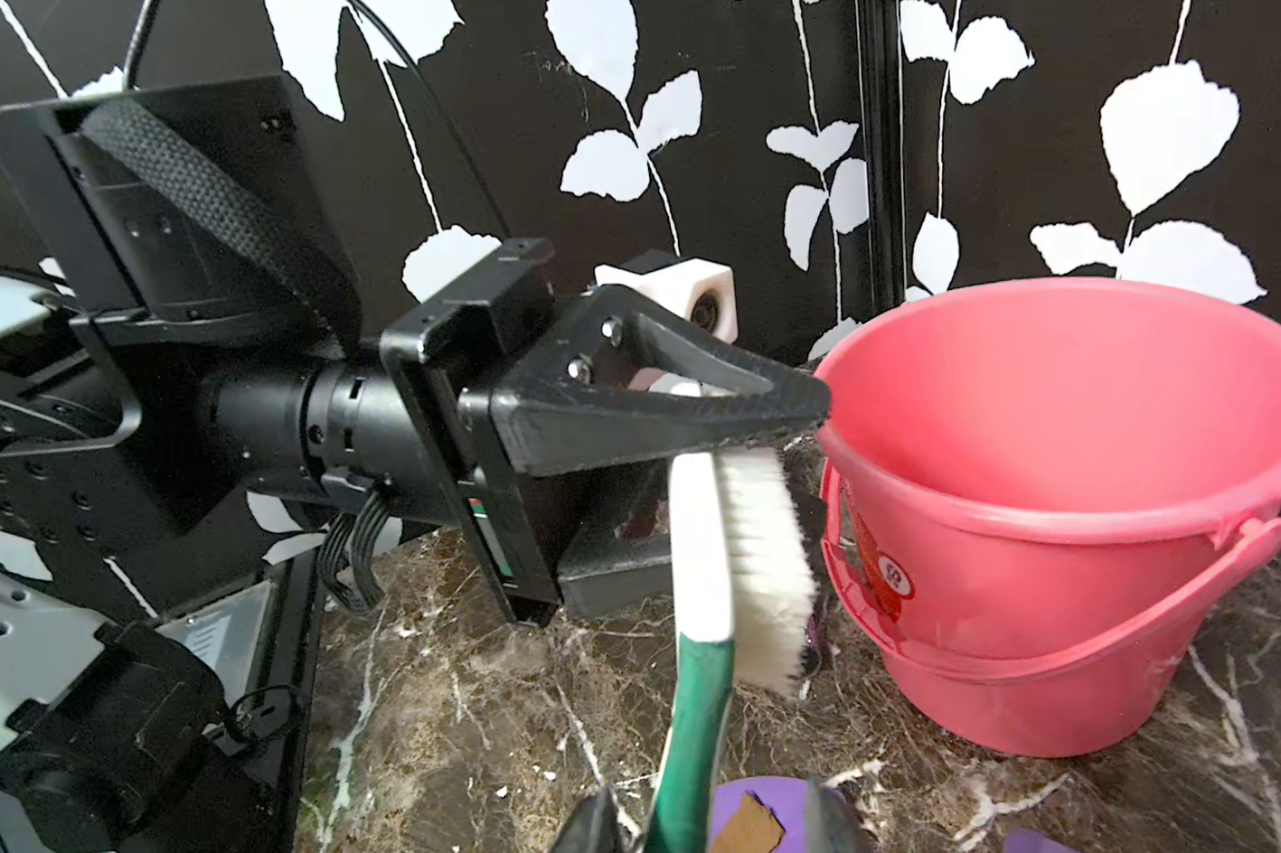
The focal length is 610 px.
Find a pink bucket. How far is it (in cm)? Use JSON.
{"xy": [1078, 435], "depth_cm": 36.3}
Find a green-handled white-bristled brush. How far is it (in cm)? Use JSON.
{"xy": [739, 567], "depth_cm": 12.7}
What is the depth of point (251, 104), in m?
0.162
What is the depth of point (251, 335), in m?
0.175
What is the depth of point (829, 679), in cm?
39.4
